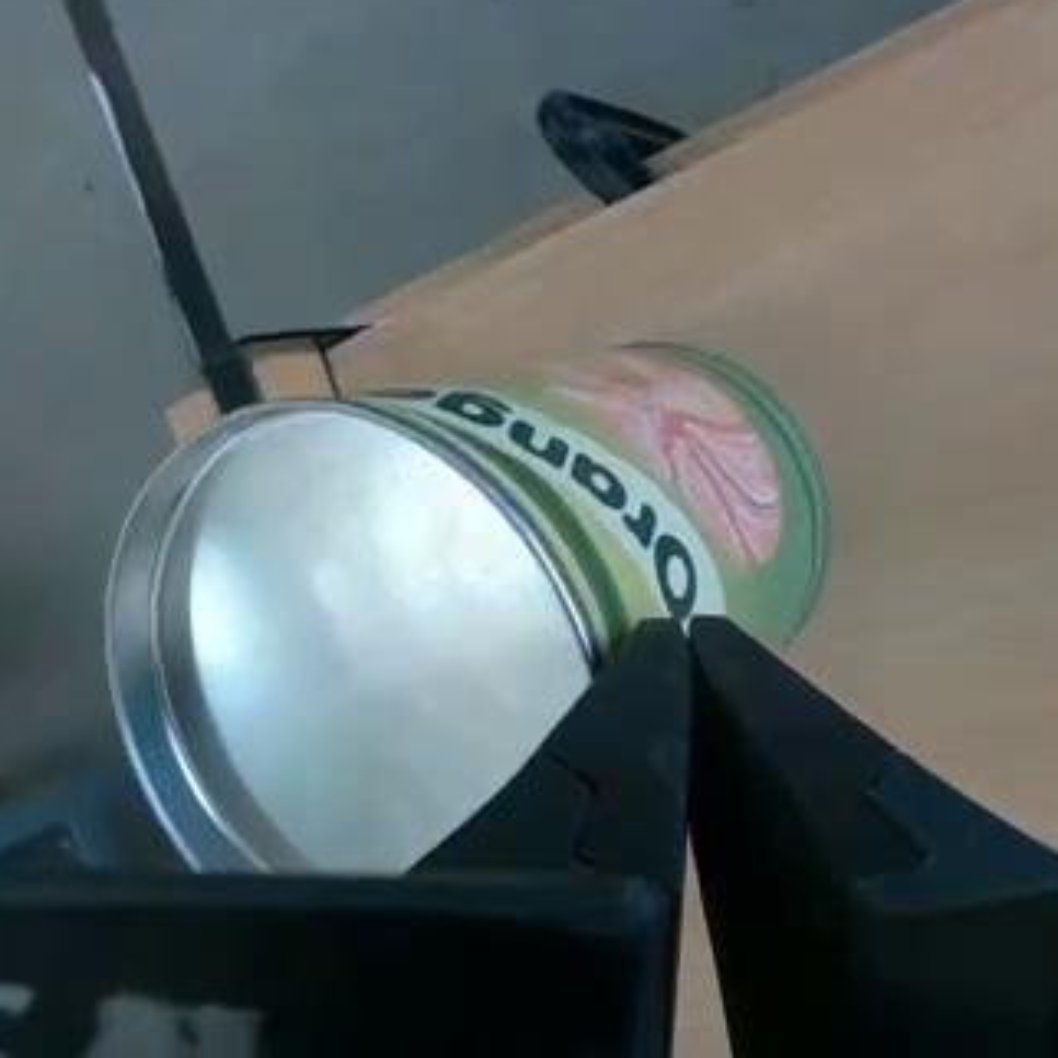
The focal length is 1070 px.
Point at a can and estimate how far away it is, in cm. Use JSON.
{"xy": [395, 553], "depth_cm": 12.9}
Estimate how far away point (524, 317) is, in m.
0.21
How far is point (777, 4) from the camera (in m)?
1.10
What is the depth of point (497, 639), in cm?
12.5
